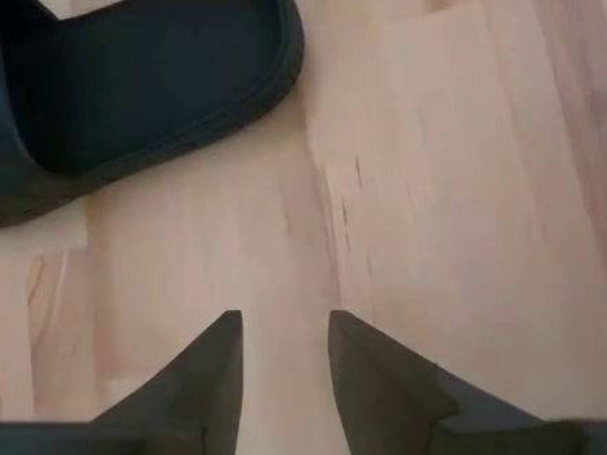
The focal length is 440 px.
- To point the jaws dead-on at the textured footbed, how much should they move horizontally and vertically in the end effector's frame in cm?
- Left 6.7 cm / up 6.3 cm.
- Does the TCP fall short of the textured footbed after 20 cm along its heading?
- No.
